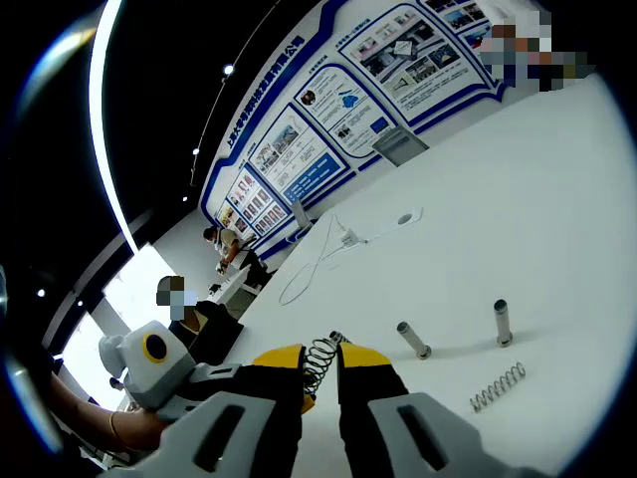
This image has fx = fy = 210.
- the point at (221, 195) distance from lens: 12.1 feet
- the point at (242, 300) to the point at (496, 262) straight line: 9.9 feet
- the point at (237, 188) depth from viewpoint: 11.0 feet
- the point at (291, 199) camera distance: 9.9 feet
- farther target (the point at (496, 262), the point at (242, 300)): the point at (242, 300)
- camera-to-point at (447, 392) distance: 0.4 feet
